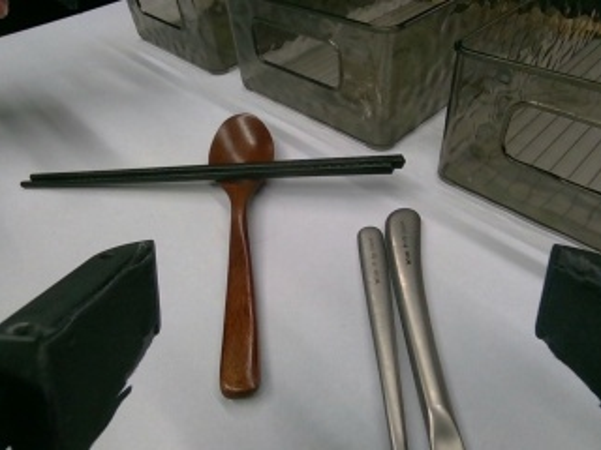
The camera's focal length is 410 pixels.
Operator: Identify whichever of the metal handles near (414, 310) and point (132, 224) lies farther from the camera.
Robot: Point (132, 224)
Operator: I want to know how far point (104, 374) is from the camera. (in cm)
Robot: 6.6 cm
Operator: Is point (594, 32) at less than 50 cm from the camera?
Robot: Yes
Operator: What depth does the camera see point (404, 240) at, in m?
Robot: 0.200 m
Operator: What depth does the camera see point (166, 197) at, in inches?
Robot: 9.9 in
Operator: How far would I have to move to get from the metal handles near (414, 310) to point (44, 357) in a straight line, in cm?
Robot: 14.7 cm
